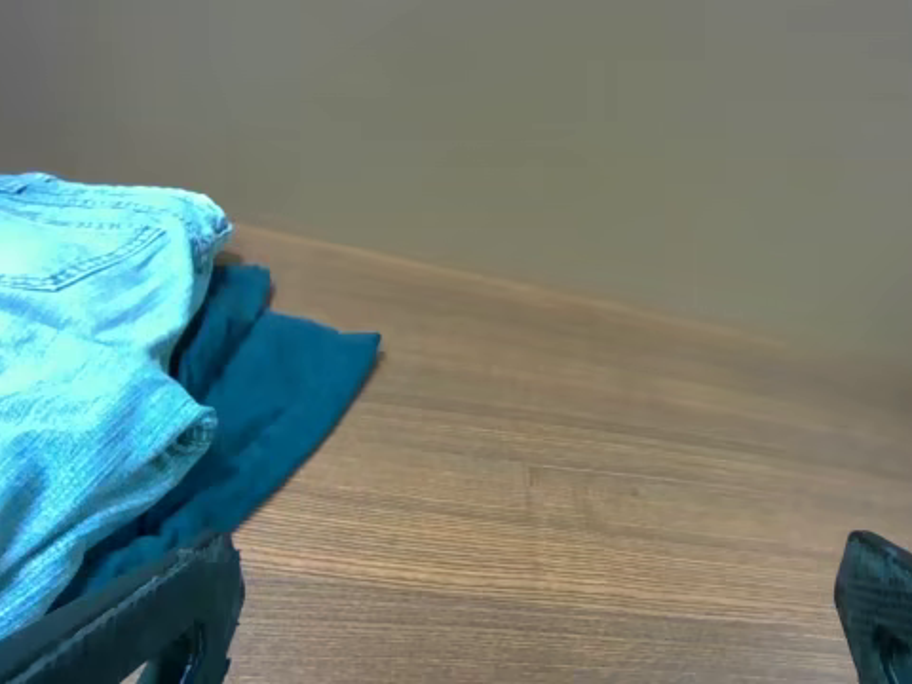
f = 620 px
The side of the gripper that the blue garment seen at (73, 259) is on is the left.
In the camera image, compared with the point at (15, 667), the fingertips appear higher.
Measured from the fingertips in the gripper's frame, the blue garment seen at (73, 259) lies 0.261 m to the left, 0.034 m down and 0.252 m forward.
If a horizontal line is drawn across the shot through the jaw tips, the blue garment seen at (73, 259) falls above it.
